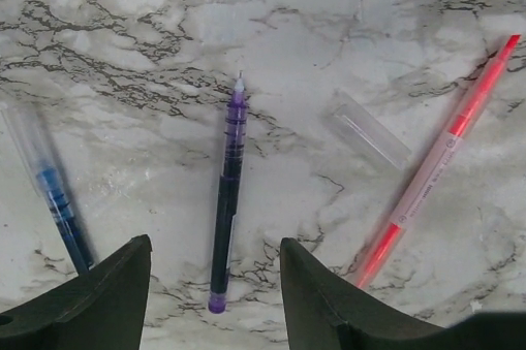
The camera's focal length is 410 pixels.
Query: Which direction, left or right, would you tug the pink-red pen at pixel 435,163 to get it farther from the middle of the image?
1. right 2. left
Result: 1
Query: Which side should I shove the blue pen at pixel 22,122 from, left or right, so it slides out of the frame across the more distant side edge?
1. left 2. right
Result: 1
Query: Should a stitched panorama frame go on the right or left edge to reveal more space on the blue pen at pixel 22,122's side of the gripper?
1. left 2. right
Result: 1
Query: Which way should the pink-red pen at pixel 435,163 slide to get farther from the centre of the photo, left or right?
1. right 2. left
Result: 1
